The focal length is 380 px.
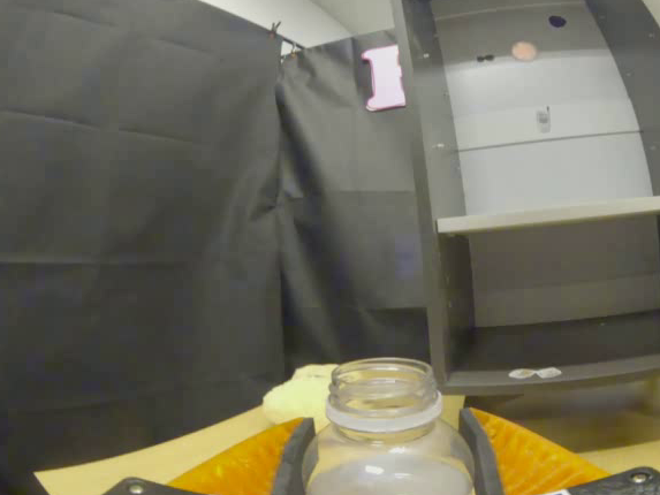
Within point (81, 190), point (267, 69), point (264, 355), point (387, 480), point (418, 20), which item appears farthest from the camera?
point (267, 69)

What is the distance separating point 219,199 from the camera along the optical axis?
3.609 feet

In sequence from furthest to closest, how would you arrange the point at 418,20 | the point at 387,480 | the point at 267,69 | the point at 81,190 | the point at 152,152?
the point at 267,69, the point at 152,152, the point at 81,190, the point at 418,20, the point at 387,480

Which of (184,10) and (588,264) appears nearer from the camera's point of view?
(588,264)

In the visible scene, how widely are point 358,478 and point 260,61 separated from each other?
5.173 ft

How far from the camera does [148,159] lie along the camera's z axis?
0.940 meters

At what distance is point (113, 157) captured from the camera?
0.862 meters

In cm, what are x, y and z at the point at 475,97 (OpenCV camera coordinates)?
(28.2, -34.0, 63.3)

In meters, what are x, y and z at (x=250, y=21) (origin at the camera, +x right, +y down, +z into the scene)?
(-0.387, -1.112, 1.306)

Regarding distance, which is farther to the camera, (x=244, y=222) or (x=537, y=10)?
(x=244, y=222)

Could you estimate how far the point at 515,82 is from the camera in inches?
23.29

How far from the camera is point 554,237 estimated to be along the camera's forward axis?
0.574 meters

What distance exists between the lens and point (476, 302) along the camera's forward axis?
0.647 m

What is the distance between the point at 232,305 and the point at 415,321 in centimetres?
54.4

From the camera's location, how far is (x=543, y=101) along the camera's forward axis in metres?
0.567

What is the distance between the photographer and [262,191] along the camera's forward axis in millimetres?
1216

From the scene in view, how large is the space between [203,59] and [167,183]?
1.835 feet

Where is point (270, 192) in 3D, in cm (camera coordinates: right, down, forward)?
(-20.8, -21.0, 123.4)

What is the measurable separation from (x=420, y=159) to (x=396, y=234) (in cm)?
67.9

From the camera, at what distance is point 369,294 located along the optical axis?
1094 millimetres

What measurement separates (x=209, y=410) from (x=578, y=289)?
3.296 ft

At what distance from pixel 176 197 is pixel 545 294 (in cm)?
97.3

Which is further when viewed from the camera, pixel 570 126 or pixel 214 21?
pixel 214 21
